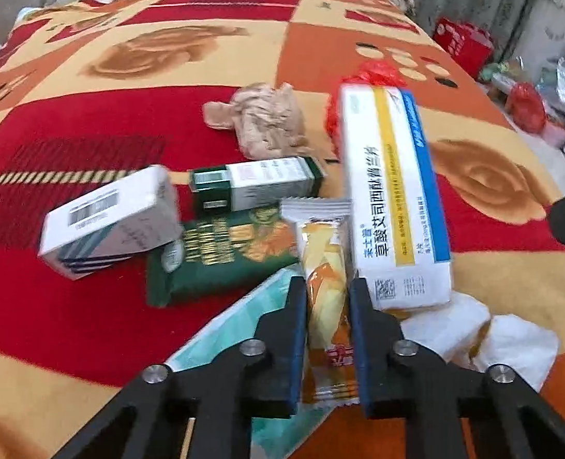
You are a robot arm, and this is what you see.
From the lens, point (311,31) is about 0.41 metres away.
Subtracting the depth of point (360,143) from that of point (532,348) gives -0.06 metres.
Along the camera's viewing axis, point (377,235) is 0.13 metres out.
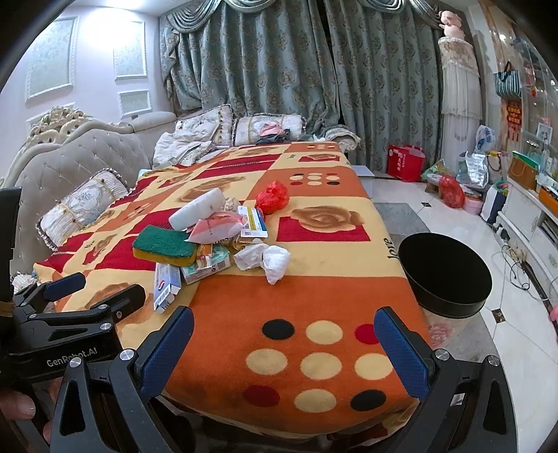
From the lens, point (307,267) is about 0.31 metres away.
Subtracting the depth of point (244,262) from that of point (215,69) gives 1.28 metres.
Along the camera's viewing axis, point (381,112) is 1.74 metres out.
